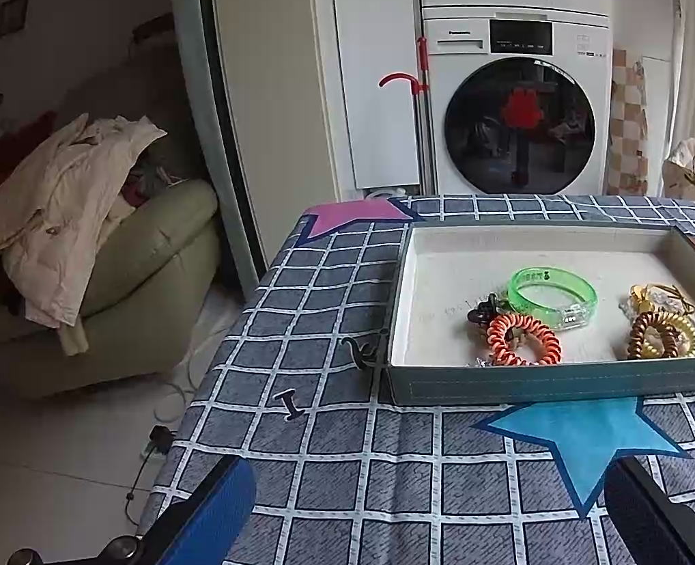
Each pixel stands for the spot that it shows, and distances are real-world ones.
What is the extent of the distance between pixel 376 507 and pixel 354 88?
1301mm

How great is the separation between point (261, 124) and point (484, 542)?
1.088 meters

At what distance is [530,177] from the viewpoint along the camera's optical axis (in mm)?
1278

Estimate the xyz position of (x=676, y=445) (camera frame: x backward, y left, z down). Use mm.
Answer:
(-184, -198, 96)

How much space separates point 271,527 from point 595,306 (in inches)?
11.08

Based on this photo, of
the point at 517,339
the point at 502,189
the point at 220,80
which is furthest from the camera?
the point at 502,189

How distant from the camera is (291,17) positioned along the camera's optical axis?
897 mm

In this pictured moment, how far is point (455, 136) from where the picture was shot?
1.267 meters

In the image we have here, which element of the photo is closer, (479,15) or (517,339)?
(517,339)

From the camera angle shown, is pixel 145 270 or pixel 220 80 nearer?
pixel 145 270

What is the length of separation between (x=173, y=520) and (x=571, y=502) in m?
0.198

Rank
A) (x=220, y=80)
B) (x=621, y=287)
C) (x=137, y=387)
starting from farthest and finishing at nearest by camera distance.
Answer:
1. (x=137, y=387)
2. (x=220, y=80)
3. (x=621, y=287)

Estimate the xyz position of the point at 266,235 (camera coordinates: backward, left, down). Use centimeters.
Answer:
(-124.1, 24.3, -14.2)

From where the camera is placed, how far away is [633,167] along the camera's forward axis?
1.220 metres

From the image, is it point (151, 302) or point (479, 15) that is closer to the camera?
point (151, 302)

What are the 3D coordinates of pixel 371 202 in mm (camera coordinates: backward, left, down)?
(-583, -32, -112)

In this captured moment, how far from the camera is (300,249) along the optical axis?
49.6cm

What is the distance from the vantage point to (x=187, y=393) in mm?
1152

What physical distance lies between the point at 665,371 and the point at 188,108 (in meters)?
1.284

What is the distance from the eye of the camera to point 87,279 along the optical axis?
2.933 feet

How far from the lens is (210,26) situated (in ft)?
3.067

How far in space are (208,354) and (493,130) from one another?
1.143m

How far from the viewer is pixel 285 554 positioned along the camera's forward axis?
19.3cm
